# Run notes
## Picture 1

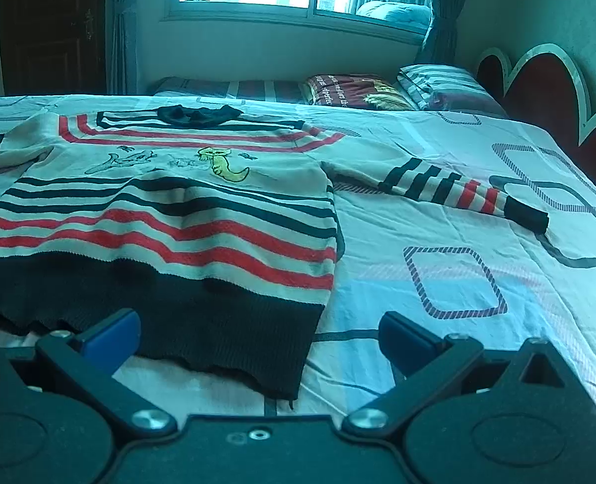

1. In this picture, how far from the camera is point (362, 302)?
34.2 centimetres
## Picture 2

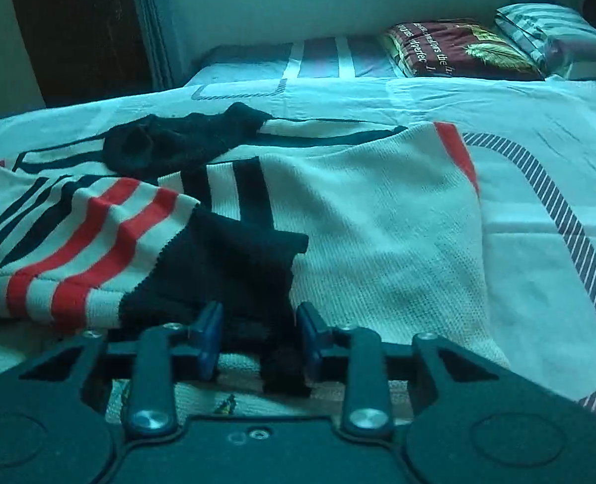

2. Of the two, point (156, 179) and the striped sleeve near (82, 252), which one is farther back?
Point (156, 179)
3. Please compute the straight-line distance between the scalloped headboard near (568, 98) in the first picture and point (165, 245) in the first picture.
186.3 centimetres
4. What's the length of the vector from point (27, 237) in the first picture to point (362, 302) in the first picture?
36.5 centimetres
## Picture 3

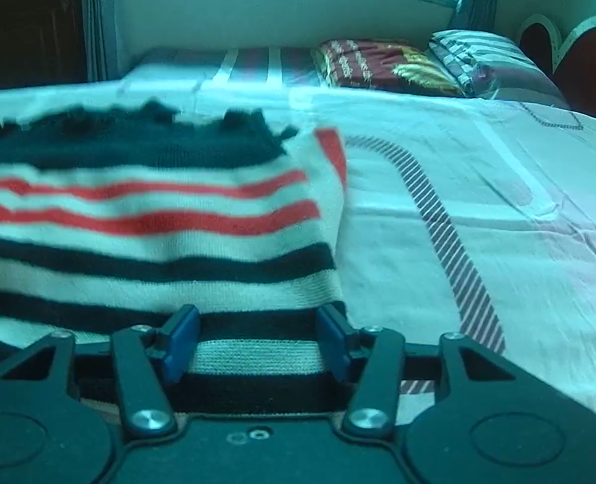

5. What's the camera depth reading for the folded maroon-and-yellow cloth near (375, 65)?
119.7 centimetres
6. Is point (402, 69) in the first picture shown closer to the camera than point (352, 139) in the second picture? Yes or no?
No
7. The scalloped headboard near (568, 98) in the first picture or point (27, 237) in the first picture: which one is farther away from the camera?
The scalloped headboard near (568, 98) in the first picture
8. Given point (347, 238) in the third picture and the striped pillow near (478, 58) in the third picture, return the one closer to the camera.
Point (347, 238) in the third picture
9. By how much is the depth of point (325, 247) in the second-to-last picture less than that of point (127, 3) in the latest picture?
123.1 centimetres
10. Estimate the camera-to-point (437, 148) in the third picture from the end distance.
68.1 centimetres
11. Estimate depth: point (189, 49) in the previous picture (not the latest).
164.4 centimetres
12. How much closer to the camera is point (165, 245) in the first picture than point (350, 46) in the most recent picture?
98.0 centimetres
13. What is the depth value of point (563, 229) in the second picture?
19.8 centimetres
